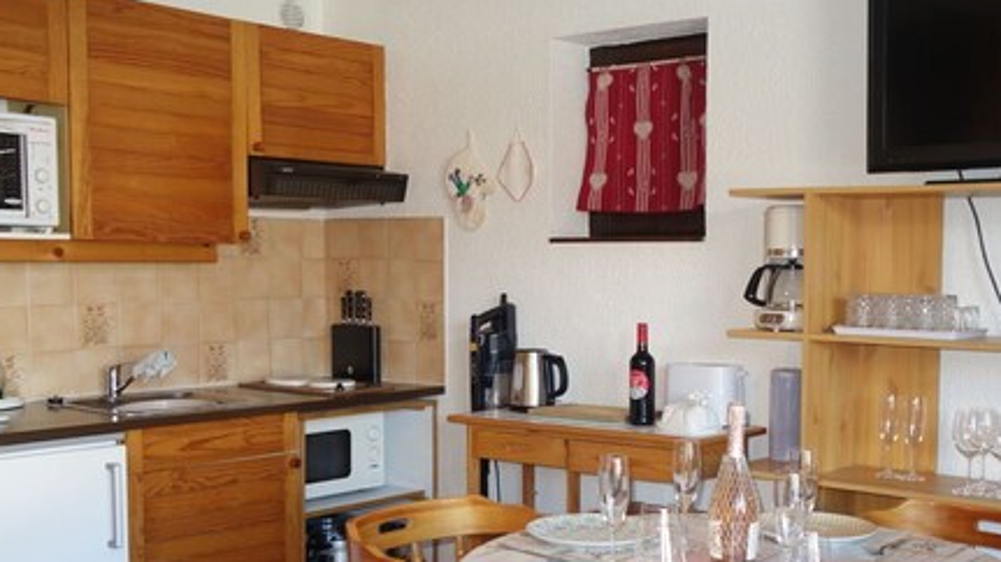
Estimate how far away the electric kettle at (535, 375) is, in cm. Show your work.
Edges: (536, 348), (536, 408)
Physical size: about 19.8 cm
Apparent size = 408 - 348 = 60 px
Focal length: about 1220 px
Distance = focal length * physical size / apparent size = 1220 * 19.8 / 60 = 402.6 cm
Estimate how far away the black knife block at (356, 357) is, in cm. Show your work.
Edges: (356, 321), (356, 383)
Physical size: about 23.2 cm
Apparent size = 383 - 321 = 62 px
Distance = focal length * physical size / apparent size = 1220 * 23.2 / 62 = 456.5 cm
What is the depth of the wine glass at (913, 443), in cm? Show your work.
Edges: (912, 395), (912, 481)
Physical size: about 23.0 cm
Apparent size = 481 - 395 = 86 px
Distance = focal length * physical size / apparent size = 1220 * 23.0 / 86 = 326.3 cm
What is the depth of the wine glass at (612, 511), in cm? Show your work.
Edges: (614, 454), (614, 556)
Physical size: about 19.2 cm
Apparent size = 556 - 454 = 102 px
Distance = focal length * physical size / apparent size = 1220 * 19.2 / 102 = 229.6 cm
